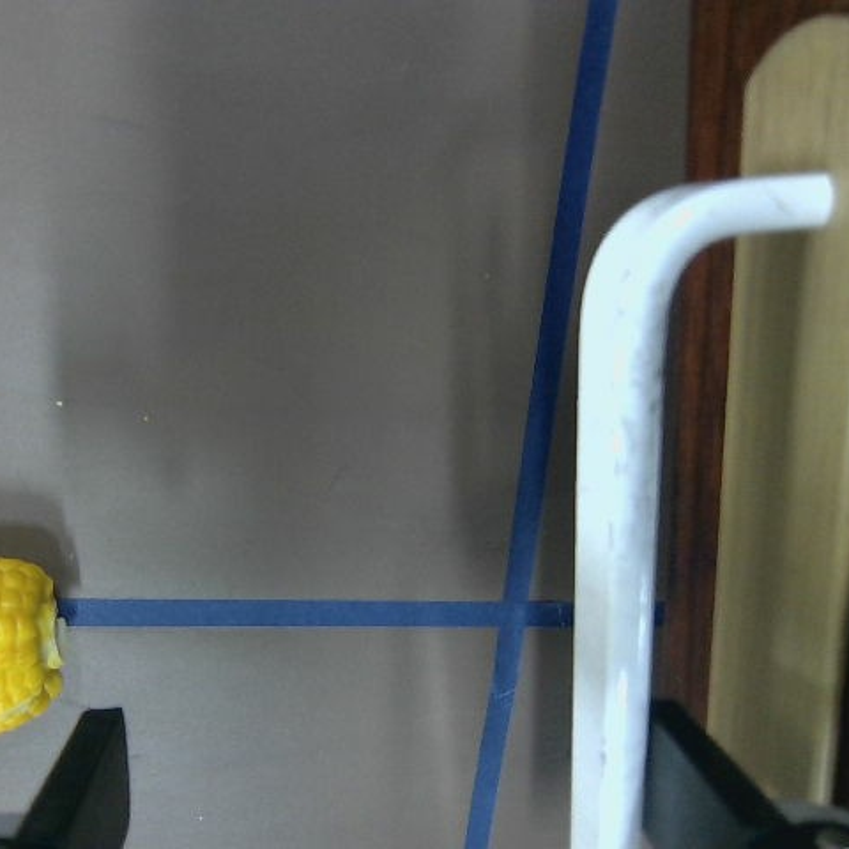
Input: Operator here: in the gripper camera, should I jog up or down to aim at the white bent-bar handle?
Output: up
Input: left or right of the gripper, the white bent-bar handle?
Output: right
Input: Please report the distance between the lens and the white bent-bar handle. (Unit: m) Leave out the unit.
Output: 0.110
